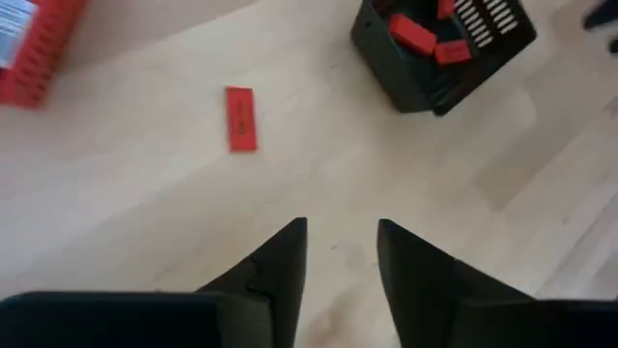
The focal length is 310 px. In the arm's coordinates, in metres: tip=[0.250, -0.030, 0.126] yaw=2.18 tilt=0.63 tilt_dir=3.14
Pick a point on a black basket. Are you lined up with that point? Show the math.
Black basket: pixel (423, 92)
Spot straight below the gripper: (255, 227)
Offset right in the image ≈ 0.113 m
Offset up in the image ≈ 0.102 m
Image right, in the arm's axes = (cos(yaw), sin(yaw)) = (cos(2.18), sin(2.18)) = (-0.572, 0.820)
Image up, in the arm's axes = (-sin(yaw), cos(yaw)) = (-0.820, -0.572)
Move = offset right × image right + offset up × image up = 0.113 × (-0.572, 0.820) + 0.102 × (-0.820, -0.572) = (-0.148, 0.034) m
New position = tip + move = (0.250, -0.030) + (-0.148, 0.034) = (0.102, 0.004) m
Length of the move = √((-0.148)² + 0.034²) = 0.152 m
Lined up (within 0.02 m)? 0.152 ≥ 0.02, so no
